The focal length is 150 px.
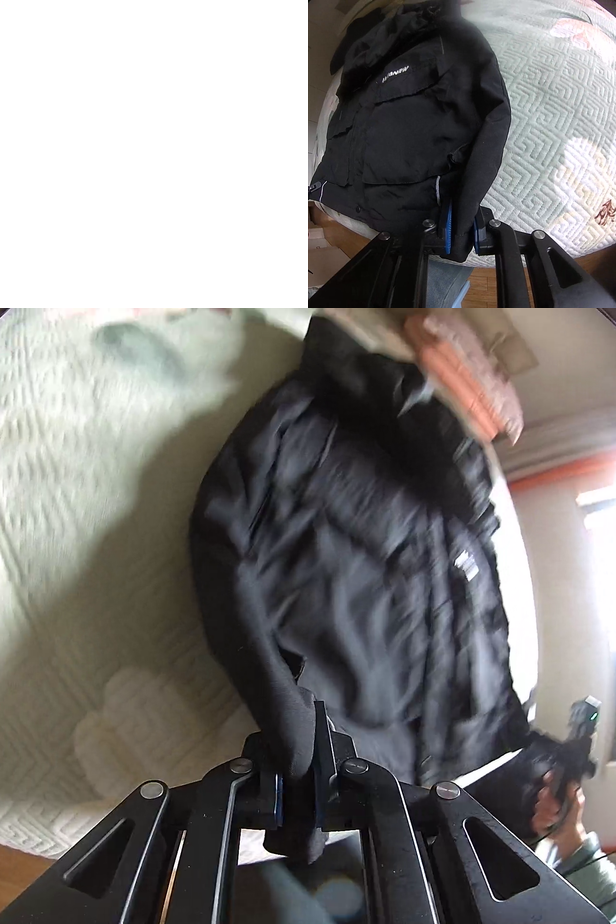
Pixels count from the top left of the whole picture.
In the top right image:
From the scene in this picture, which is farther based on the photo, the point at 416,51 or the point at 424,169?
the point at 416,51

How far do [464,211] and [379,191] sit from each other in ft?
0.456

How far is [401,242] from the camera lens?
0.063m

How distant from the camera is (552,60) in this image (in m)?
0.147

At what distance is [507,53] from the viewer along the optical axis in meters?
0.174

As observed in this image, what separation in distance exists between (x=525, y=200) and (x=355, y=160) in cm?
30.4

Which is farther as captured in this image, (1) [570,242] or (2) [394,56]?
(2) [394,56]

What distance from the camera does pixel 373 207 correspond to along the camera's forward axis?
6.81 inches

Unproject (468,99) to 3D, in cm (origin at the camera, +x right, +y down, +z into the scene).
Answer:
(0.7, -6.3, 15.9)

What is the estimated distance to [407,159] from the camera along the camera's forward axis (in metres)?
0.169

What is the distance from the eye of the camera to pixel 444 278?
0.741 feet

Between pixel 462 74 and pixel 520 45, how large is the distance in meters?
0.115

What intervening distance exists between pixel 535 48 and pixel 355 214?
44.1 centimetres

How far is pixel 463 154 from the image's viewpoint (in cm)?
15.0

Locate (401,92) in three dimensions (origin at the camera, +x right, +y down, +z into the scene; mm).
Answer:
(-95, -98, 200)

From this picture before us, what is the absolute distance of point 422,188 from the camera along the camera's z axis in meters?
0.164

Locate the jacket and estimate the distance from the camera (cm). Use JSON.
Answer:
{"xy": [404, 123], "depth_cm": 18.3}

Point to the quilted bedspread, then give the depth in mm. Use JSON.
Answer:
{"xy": [568, 118], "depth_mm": 135}

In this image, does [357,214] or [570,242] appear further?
[357,214]
